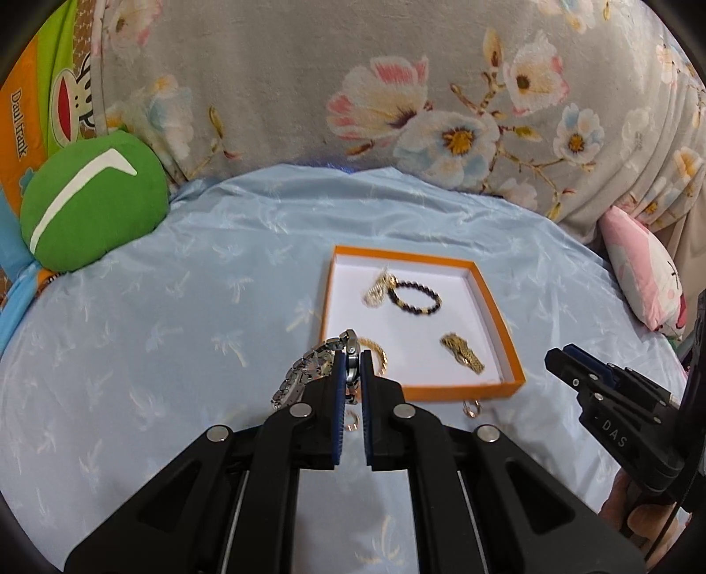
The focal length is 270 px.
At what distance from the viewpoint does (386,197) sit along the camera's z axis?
463 mm

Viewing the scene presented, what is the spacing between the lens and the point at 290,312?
307mm

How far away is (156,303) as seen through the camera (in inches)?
11.13

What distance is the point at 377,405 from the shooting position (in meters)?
0.078

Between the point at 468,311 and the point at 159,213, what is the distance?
57.6 cm

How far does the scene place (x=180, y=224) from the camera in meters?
0.392

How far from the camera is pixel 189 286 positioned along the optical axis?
1.037 feet

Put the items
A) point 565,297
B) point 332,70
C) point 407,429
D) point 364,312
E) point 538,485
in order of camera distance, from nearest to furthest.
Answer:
point 538,485, point 407,429, point 364,312, point 332,70, point 565,297

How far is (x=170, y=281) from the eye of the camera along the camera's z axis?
31.7 centimetres

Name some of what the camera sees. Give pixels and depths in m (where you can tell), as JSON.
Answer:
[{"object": "black bead bracelet", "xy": [415, 299]}, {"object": "orange-rimmed white tray", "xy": [486, 390], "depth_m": 0.226}, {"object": "pink pillow", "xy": [644, 274]}, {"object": "gold open bangle", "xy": [377, 349]}, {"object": "gold watch", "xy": [463, 352], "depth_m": 0.277}, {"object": "silver watch", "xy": [309, 375]}]

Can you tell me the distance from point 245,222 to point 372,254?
0.229 meters

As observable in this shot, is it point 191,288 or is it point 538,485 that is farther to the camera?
point 191,288

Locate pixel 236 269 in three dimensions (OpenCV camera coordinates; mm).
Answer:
(-162, -25, 354)

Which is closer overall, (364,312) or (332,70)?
(364,312)

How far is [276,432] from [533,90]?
2.070ft

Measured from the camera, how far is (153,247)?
1.173 feet

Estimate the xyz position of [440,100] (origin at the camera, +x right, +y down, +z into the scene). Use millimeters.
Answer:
(162, -344, 393)

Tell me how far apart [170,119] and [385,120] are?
1.406 ft
